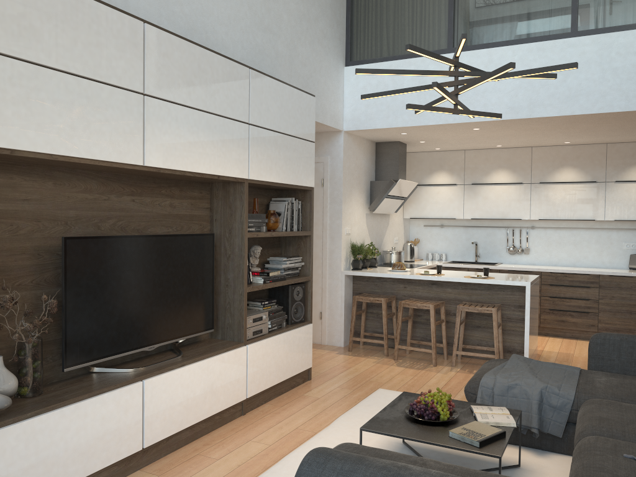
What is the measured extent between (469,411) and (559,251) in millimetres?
4882

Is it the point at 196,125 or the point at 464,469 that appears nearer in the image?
the point at 464,469

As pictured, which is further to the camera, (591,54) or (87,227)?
(591,54)

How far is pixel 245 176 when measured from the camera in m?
3.87

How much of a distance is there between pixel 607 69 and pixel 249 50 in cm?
315

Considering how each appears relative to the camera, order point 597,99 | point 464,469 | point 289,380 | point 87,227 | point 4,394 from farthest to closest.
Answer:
point 597,99 → point 289,380 → point 87,227 → point 4,394 → point 464,469

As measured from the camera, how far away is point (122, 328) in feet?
10.4

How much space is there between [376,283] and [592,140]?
3.11 meters

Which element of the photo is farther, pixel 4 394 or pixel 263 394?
pixel 263 394

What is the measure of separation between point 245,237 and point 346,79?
2876 mm

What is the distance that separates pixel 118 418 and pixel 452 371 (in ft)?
10.7

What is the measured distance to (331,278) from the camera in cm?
619

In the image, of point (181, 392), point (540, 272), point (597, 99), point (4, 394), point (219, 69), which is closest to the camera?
point (4, 394)

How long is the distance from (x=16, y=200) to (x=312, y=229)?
8.32ft

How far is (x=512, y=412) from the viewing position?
310 cm

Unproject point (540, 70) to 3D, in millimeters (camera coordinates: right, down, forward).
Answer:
(1078, -814, 2667)

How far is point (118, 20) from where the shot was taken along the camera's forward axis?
2.83m

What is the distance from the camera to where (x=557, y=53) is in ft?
16.6

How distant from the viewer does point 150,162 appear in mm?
3057

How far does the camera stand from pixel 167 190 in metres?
3.65

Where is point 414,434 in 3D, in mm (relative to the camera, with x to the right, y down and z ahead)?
(483, 981, 2756)

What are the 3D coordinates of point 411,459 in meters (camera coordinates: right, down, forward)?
(0.39, 0.92, 2.30)

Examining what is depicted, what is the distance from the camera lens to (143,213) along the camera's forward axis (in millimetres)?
3470
